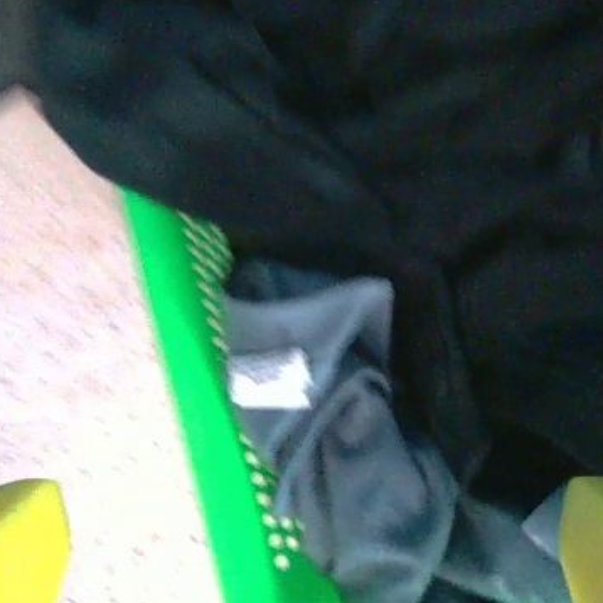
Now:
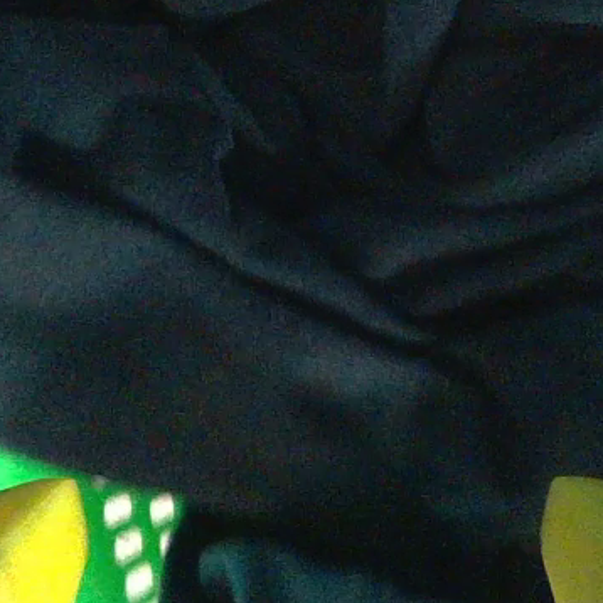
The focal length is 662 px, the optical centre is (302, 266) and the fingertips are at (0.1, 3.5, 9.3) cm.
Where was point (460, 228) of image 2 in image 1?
[380, 126]
